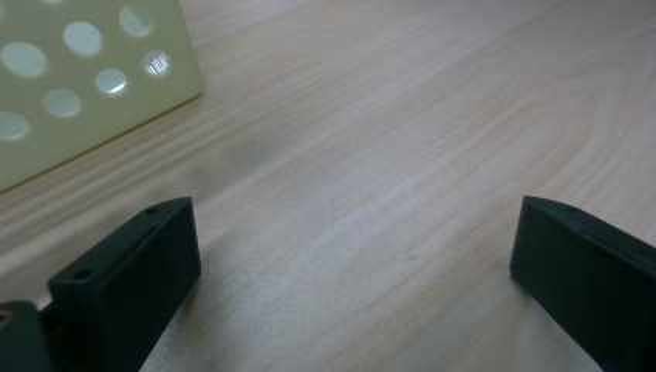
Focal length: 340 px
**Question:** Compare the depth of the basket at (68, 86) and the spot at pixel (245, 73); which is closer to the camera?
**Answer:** The basket at (68, 86)

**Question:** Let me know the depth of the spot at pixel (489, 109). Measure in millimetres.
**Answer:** 133 mm

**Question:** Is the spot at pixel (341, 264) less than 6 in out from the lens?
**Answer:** Yep

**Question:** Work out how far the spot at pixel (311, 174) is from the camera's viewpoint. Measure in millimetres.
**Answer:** 116 mm

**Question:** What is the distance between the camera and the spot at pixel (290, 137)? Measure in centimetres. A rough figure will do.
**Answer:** 12 cm

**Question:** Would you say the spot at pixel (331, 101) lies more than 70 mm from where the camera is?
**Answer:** Yep

